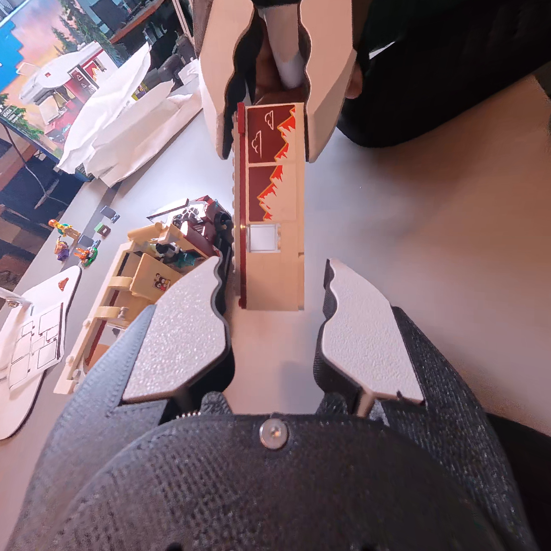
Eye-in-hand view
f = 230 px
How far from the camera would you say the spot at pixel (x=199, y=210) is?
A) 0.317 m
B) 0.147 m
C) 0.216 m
C) 0.216 m
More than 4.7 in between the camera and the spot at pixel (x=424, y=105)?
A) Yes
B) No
A) Yes
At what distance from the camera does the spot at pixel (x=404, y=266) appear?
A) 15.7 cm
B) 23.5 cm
A) 15.7 cm
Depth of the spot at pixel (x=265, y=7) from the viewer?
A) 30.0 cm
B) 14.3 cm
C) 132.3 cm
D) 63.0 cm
B) 14.3 cm
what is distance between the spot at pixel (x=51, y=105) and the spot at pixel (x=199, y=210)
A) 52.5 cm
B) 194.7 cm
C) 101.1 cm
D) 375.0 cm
A) 52.5 cm
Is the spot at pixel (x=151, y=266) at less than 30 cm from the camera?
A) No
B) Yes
B) Yes
